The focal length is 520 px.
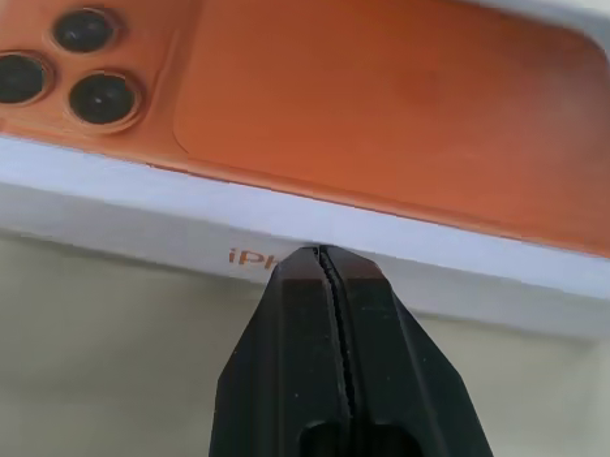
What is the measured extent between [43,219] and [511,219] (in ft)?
0.315

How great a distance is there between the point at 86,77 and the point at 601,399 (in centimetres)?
14.1

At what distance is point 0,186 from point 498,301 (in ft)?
0.335

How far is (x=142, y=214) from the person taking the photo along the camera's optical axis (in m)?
0.095

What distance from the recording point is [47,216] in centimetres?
10.2

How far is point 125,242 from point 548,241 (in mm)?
87

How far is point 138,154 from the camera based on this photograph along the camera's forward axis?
9.6cm

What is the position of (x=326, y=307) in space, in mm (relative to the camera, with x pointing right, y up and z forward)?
(3, -11, 72)

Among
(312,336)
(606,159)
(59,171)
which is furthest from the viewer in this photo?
(606,159)

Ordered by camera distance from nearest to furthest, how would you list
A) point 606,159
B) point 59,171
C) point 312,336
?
point 312,336
point 59,171
point 606,159

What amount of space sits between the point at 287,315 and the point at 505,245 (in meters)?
0.054

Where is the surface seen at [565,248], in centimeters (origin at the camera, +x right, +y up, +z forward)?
(5.2, -0.4, 10.7)

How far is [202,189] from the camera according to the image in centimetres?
9.6

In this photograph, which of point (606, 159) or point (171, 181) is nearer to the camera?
point (171, 181)

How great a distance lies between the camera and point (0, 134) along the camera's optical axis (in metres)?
0.093

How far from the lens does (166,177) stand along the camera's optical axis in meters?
0.095

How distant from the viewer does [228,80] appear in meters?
0.107

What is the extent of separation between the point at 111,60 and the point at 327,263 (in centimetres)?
6.3

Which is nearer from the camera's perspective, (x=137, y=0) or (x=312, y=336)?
(x=312, y=336)

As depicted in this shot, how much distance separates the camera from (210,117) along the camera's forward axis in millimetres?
102

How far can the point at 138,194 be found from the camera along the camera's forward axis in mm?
94

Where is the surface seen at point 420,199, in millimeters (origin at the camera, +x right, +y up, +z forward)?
(23, 6, 103)
